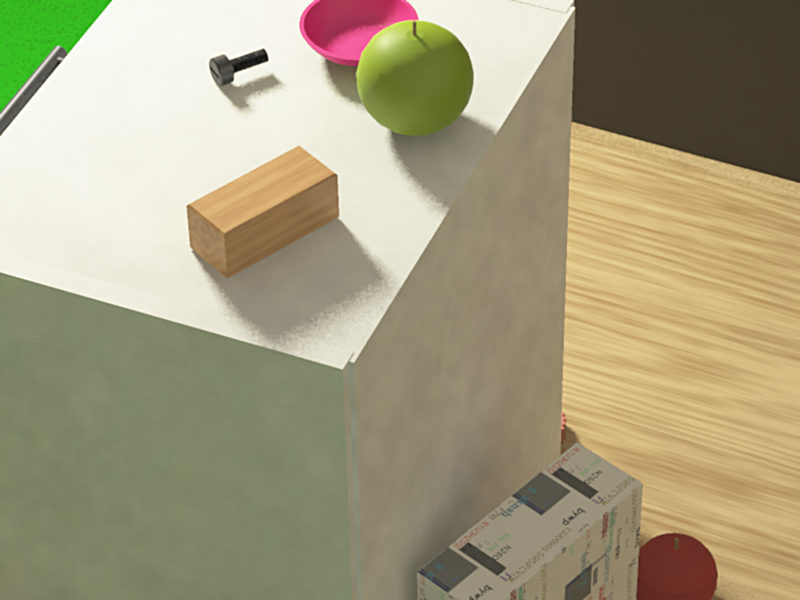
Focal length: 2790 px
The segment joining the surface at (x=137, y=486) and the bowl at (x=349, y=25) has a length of 0.33 meters.
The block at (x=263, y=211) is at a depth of 1.64 meters.
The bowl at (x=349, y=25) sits 1.82 meters from the camera.
